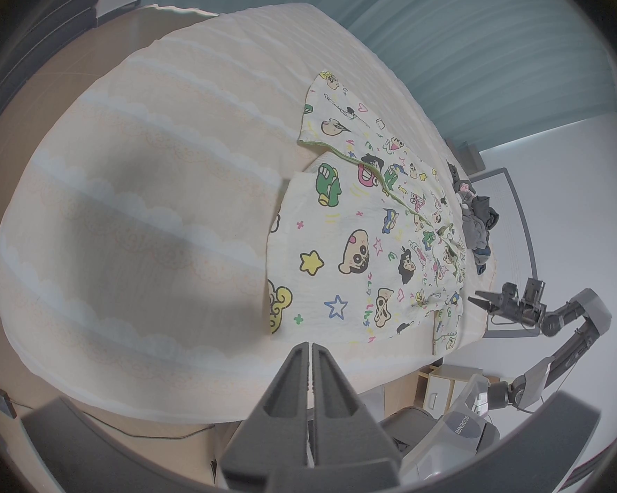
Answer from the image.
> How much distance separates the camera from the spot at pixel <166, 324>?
9.0 centimetres
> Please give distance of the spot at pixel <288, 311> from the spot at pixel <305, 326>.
2.2 centimetres
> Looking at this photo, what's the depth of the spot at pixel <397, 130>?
42.0 centimetres
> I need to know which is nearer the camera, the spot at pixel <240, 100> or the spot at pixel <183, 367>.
The spot at pixel <183, 367>
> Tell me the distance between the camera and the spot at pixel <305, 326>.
14.6 centimetres
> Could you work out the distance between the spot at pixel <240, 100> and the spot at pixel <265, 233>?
15.8 centimetres
